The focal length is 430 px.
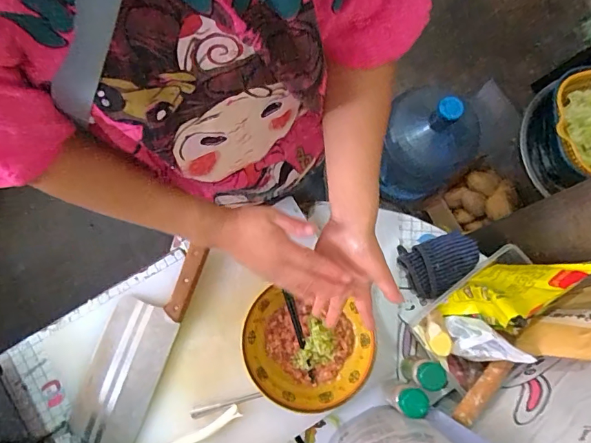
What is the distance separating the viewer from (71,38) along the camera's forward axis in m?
0.268

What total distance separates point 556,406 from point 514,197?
0.764m

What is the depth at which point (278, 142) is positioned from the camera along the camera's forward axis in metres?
0.503

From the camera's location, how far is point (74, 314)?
0.672 meters

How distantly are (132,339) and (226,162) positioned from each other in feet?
1.157

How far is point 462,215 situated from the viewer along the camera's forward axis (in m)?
1.228

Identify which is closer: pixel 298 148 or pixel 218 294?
pixel 298 148

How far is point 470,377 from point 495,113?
28.32 inches

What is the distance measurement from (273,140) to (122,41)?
220mm

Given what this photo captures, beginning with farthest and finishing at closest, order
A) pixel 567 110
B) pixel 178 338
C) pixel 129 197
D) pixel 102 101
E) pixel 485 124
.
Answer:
pixel 485 124 > pixel 567 110 > pixel 178 338 > pixel 129 197 > pixel 102 101

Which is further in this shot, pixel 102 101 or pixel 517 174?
pixel 517 174

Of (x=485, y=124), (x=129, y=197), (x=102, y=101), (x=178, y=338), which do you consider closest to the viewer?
(x=102, y=101)

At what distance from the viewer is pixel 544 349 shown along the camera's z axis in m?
0.549

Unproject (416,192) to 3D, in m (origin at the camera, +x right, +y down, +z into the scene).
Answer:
(0.345, -0.081, 1.229)

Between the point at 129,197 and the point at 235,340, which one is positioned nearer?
the point at 129,197

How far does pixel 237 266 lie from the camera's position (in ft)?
2.228

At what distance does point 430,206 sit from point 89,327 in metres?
0.950

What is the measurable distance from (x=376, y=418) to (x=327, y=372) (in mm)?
91

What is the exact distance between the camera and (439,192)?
1252mm

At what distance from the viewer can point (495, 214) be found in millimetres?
1183

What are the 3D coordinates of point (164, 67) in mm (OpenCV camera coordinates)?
(-93, -110, 309)

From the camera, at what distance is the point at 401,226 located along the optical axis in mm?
723

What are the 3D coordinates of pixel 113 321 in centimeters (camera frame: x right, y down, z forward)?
(-27.8, 15.3, 65.8)
